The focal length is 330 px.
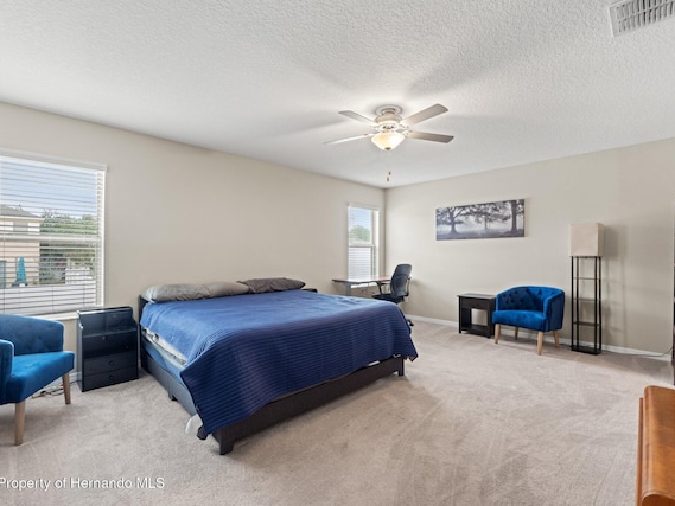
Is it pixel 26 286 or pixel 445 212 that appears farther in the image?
pixel 445 212

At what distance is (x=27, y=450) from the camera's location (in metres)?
2.03

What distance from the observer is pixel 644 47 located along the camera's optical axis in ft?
7.28

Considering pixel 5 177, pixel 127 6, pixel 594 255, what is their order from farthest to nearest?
pixel 594 255
pixel 5 177
pixel 127 6

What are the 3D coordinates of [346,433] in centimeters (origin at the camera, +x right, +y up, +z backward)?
(6, -125, -230)

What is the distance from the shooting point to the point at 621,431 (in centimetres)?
237

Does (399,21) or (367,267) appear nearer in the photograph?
(399,21)

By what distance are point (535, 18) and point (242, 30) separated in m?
1.72

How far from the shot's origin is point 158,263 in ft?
12.5

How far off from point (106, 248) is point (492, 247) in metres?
5.28

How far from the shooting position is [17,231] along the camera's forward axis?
297 cm

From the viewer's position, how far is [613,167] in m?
4.30

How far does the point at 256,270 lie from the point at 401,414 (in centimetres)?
293

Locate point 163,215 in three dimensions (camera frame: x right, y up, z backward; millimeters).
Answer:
(-2055, 446, -3833)

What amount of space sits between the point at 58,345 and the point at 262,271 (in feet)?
8.30

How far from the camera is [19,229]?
9.78 ft

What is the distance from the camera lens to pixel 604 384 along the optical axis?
3.22 m

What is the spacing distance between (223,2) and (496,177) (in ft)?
15.4

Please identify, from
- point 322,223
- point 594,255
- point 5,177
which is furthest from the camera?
point 322,223

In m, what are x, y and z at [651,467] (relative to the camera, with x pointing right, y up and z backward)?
(0.64, -0.44, -0.69)

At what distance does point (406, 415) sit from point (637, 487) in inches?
80.3

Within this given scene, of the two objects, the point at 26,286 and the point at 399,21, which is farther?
the point at 26,286

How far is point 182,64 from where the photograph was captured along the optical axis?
235 centimetres
